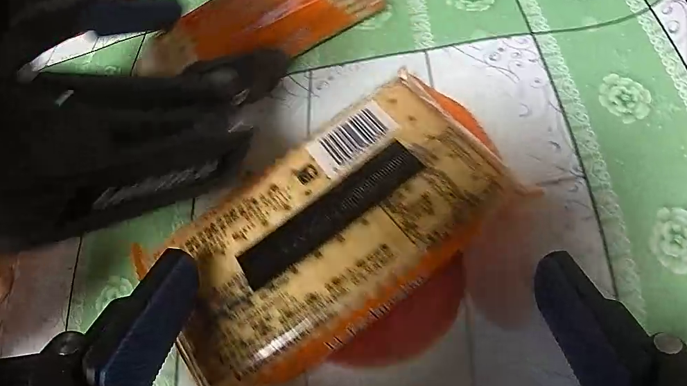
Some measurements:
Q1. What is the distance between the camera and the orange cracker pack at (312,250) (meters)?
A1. 0.112

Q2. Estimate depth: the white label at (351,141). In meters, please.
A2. 0.130

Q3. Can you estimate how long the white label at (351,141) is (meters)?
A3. 0.026

